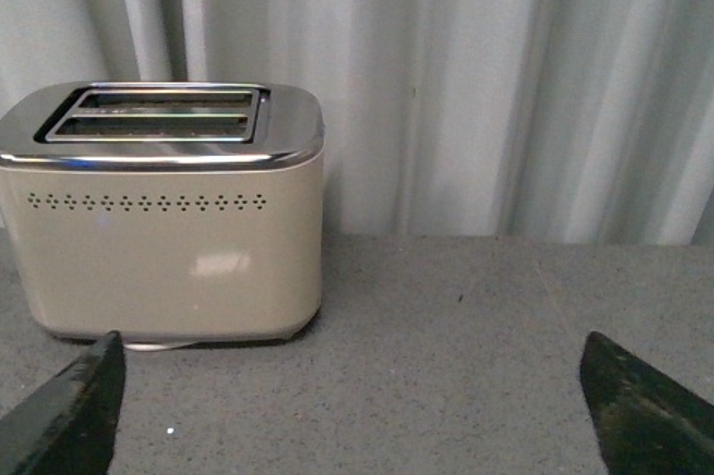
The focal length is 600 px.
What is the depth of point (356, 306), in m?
0.546
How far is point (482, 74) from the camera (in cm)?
57.1
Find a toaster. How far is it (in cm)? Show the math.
Location: (159, 203)
Endpoints: (3, 215), (321, 215)
Size in the image = 321 − 3 = 318 px
Physical size ≈ 23.3 cm
Depth = focal length × physical size / size in the image = 600 × 23.3 / 318 = 44.0 cm
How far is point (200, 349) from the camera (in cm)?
49.9
